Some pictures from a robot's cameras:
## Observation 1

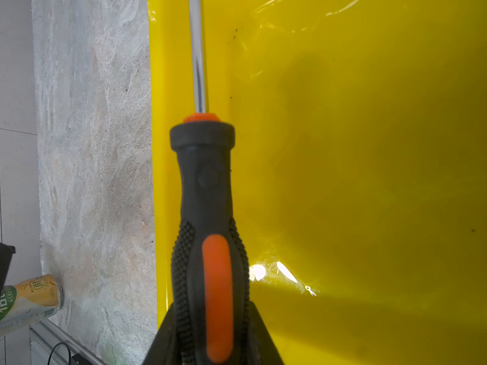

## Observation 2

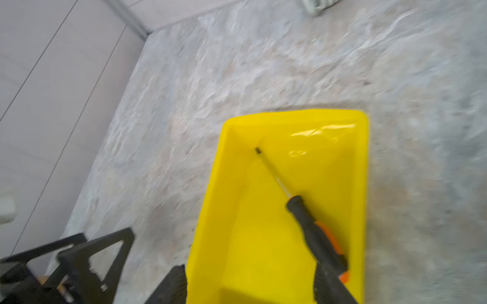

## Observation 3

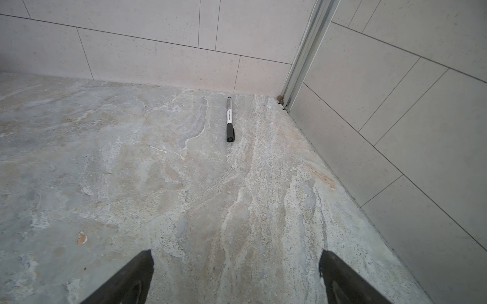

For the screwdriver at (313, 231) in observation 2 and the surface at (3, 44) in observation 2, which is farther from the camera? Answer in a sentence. The surface at (3, 44) in observation 2 is further away.
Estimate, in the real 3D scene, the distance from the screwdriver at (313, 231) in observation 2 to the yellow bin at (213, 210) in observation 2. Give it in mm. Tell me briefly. 125 millimeters or so.
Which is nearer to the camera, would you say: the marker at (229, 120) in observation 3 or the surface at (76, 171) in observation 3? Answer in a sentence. It's the surface at (76, 171) in observation 3.
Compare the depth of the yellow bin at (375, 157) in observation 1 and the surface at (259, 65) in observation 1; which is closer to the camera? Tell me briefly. the yellow bin at (375, 157) in observation 1
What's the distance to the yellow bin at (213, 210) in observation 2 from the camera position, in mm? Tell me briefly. Maybe 304 millimeters.
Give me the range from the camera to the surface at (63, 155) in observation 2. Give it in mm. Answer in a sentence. It's about 579 millimeters away.
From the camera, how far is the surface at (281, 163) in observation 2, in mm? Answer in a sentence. It's roughly 336 millimeters from the lens.
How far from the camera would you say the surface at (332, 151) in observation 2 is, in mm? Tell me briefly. Estimated at 303 millimeters.
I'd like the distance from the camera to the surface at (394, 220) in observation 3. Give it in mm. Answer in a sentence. I'd estimate 255 millimeters.
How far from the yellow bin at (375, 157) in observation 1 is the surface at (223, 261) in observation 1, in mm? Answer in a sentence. They're about 105 millimeters apart.
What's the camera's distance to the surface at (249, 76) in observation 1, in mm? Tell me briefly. About 154 millimeters.
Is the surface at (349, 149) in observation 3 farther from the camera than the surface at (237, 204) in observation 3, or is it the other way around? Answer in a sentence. That's the surface at (349, 149) in observation 3.
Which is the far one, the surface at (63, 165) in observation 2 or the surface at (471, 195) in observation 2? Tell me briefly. The surface at (63, 165) in observation 2, by depth.
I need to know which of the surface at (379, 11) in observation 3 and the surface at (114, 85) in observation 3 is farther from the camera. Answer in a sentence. The surface at (114, 85) in observation 3 sits farther back.
